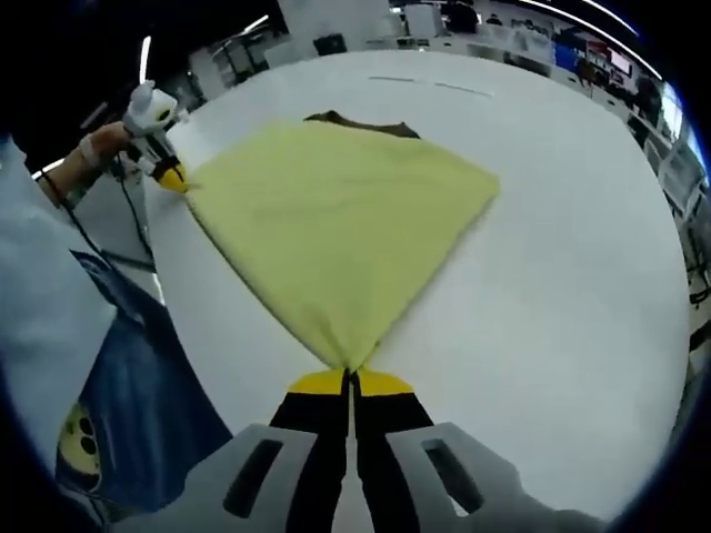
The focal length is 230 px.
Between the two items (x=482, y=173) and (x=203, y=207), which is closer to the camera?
(x=482, y=173)

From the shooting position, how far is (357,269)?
6.14 inches

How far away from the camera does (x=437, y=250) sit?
0.493 feet

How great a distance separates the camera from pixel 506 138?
210mm

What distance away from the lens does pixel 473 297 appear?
129 millimetres

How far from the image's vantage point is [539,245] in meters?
0.133

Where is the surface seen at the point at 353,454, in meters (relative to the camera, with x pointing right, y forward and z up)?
(0.001, 0.098, -0.102)

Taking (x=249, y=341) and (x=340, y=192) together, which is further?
(x=340, y=192)

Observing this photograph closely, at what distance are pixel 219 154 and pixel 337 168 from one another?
281 millimetres

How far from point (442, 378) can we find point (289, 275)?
4.79 inches

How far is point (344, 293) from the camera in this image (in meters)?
0.149

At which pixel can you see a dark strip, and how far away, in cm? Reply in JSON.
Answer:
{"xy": [360, 124], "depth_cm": 27.4}

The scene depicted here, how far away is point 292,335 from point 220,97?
176.5cm

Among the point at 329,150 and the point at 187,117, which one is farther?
the point at 187,117

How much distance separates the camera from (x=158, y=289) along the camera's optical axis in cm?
20.1

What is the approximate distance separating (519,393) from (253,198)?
28.1 cm

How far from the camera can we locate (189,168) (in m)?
0.375

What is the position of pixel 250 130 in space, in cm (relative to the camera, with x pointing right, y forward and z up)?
(-20.3, 38.4, 27.4)
